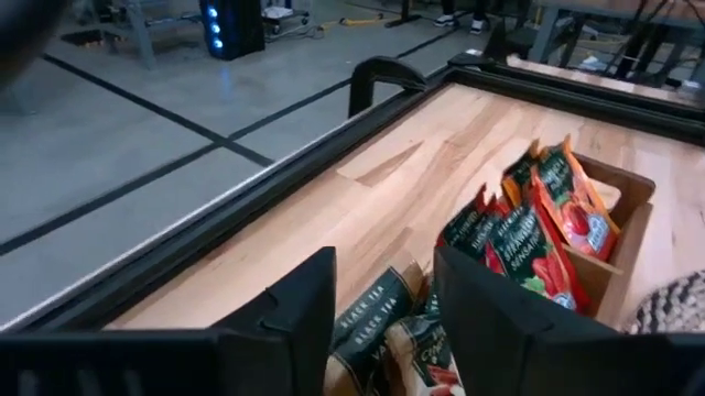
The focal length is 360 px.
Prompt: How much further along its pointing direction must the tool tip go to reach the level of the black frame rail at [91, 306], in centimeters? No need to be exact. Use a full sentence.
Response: Projected onto the approach axis, the distance from the fingertips to the black frame rail at [91, 306] comes to 6 centimeters.

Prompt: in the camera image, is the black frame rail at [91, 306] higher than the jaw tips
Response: No.

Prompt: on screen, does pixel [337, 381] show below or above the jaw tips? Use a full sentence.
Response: Pixel [337, 381] appears below the jaw tips in the picture.

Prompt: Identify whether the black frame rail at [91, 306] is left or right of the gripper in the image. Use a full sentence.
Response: The side of the gripper that the black frame rail at [91, 306] is on is the left.

